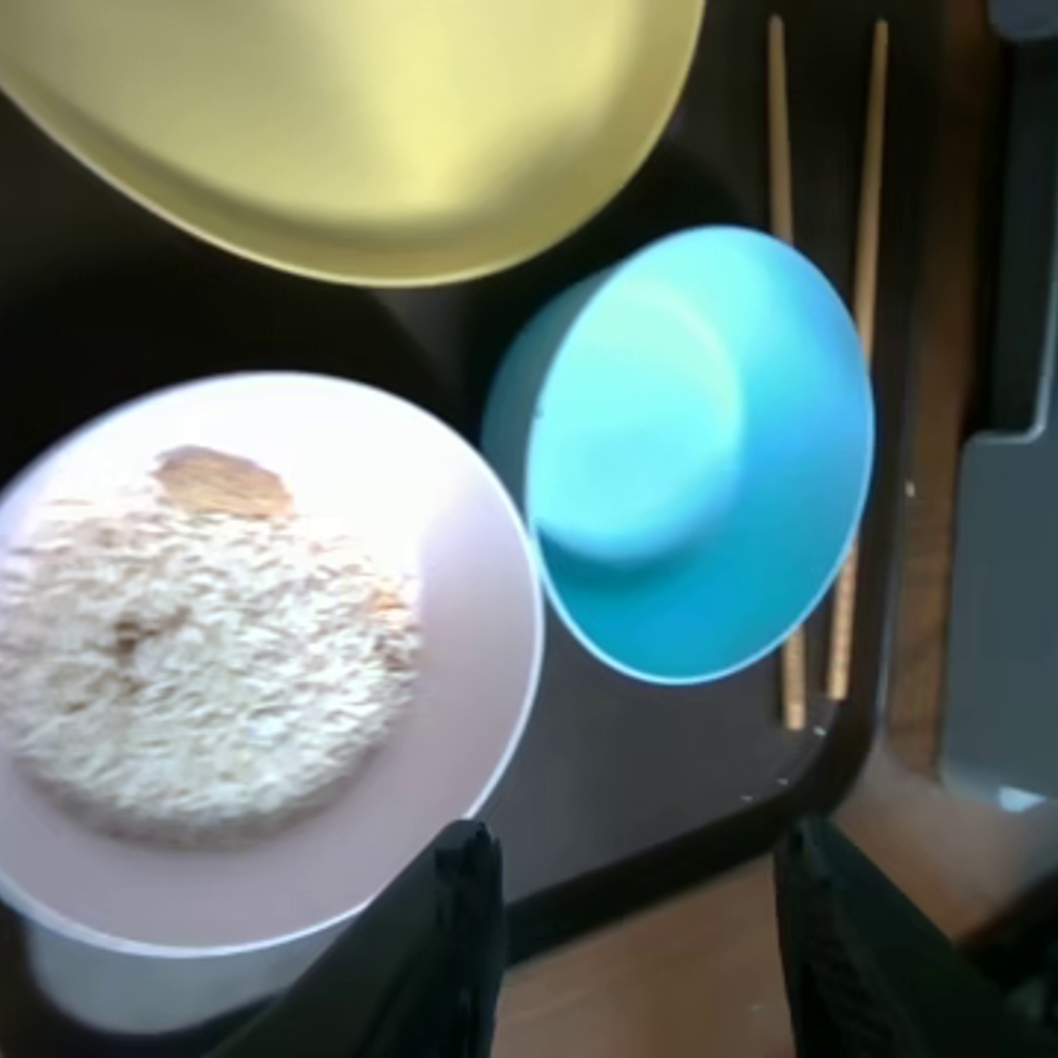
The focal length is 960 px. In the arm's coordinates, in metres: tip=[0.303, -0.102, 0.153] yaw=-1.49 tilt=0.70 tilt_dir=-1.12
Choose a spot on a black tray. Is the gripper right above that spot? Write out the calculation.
Black tray: at (30, 304)
Where the gripper would land: (201, 559)
Gap right in the image ≈ -0.027 m
Gap up in the image ≈ 0.055 m
Image right, in the arm's axes = (cos(yaw), sin(yaw)) = (cos(-1.49), sin(-1.49)) = (0.081, -0.997)
Image up, in the arm's axes = (-sin(yaw), cos(yaw)) = (0.997, 0.081)
Move = gap right × image right + gap up × image up = -0.027 × (0.081, -0.997) + 0.055 × (0.997, 0.081) = (0.053, 0.031) m
Goal = tip + move = (0.303, -0.102) + (0.053, 0.031) = (0.356, -0.071) m
Distance to move = √(0.053² + 0.031²) = 0.061 m
Lined up (within 0.02 m)? 0.061 ≥ 0.02, so no
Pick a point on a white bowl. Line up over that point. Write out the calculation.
White bowl: at (371, 459)
Where the gripper would land: (201, 559)
Gap right in the image ≈ 0.037 m
Gap up in the image ≈ 0.020 m
Image right, in the arm's axes = (cos(yaw), sin(yaw)) = (cos(-1.49), sin(-1.49)) = (0.081, -0.997)
Image up, in the arm's axes = (-sin(yaw), cos(yaw)) = (0.997, 0.081)
Move = gap right × image right + gap up × image up = 0.037 × (0.081, -0.997) + 0.020 × (0.997, 0.081) = (0.023, -0.035) m
Goal = tip + move = (0.303, -0.102) + (0.023, -0.035) = (0.326, -0.137) m
Distance to move = √(0.023² + (-0.035)²) = 0.042 m
Lined up before moving (within 0.02 m)? 0.042 ≥ 0.02, so no
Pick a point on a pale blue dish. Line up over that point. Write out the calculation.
Pale blue dish: at (677, 409)
Where the gripper would land: (201, 559)
Gap right in the image ≈ 0.142 m
Gap up in the image ≈ 0.026 m
Image right, in the arm's axes = (cos(yaw), sin(yaw)) = (cos(-1.49), sin(-1.49)) = (0.081, -0.997)
Image up, in the arm's axes = (-sin(yaw), cos(yaw)) = (0.997, 0.081)
Move = gap right × image right + gap up × image up = 0.142 × (0.081, -0.997) + 0.026 × (0.997, 0.081) = (0.037, -0.139) m
Goal = tip + move = (0.303, -0.102) + (0.037, -0.139) = (0.340, -0.241) m
Distance to move = √(0.037² + (-0.139)²) = 0.144 m
Lined up before moving (within 0.02 m)? 0.144 ≥ 0.02, so no
